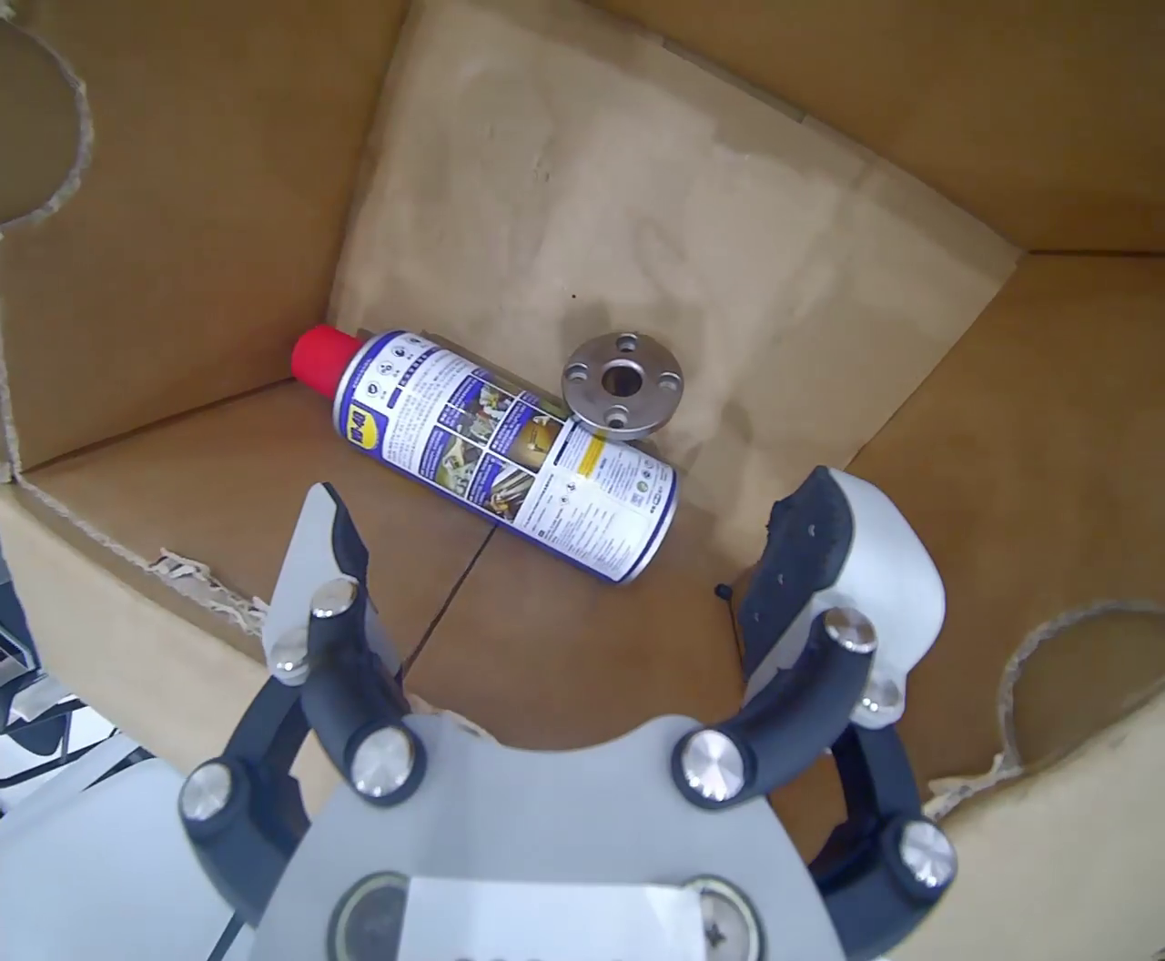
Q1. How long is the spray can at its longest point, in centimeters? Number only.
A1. 19.0

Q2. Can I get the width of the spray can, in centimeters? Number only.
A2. 5.9

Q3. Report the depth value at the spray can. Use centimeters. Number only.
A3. 18.6

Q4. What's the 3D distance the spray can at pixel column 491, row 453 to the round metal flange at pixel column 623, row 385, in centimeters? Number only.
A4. 7.0

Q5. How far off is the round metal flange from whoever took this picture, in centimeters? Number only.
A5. 20.4

